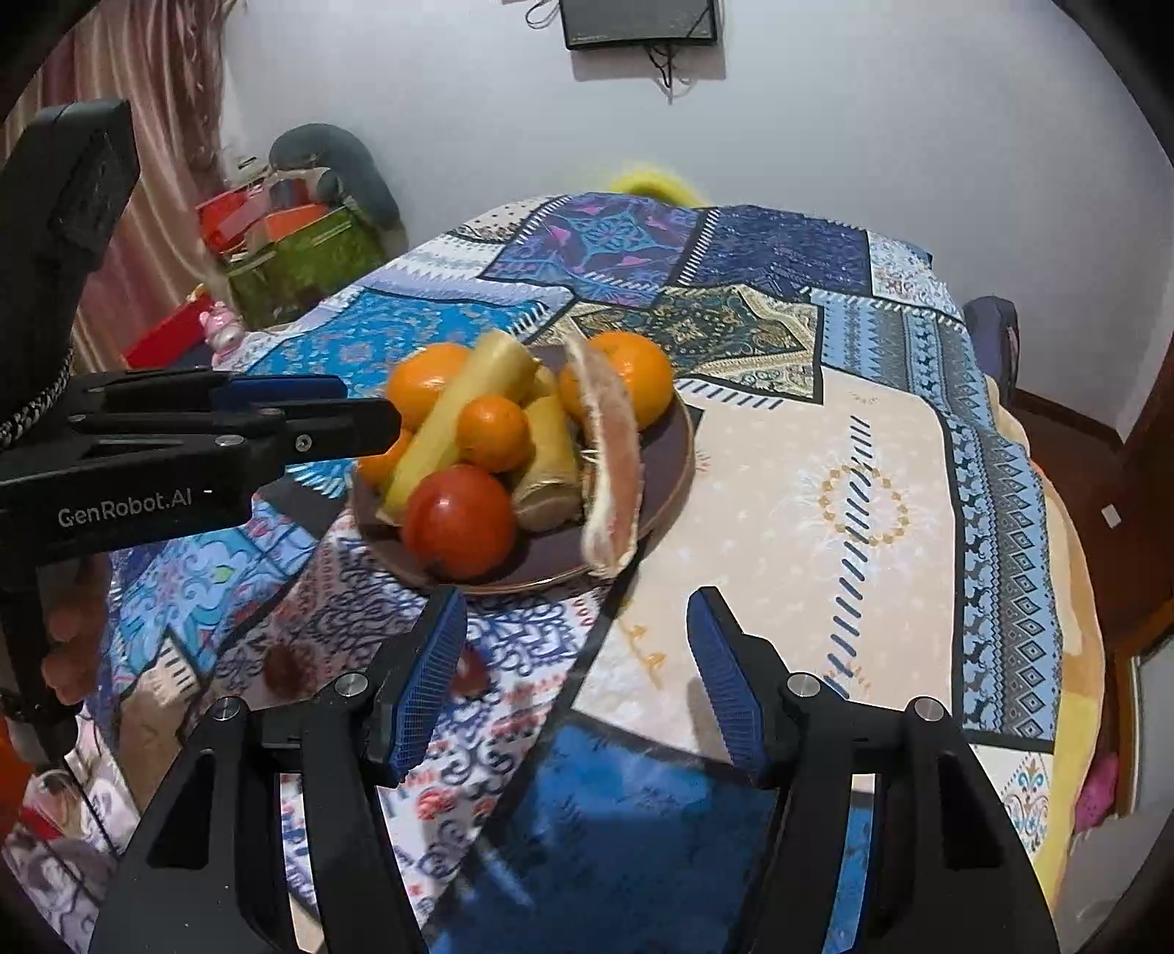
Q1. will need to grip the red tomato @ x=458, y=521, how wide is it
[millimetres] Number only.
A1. 47

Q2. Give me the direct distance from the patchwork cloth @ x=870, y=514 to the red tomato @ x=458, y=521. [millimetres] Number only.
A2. 202

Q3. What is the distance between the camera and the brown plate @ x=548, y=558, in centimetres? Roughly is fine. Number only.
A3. 20

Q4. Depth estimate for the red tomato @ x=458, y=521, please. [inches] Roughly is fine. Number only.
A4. 7

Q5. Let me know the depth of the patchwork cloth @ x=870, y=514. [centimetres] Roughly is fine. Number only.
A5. 20

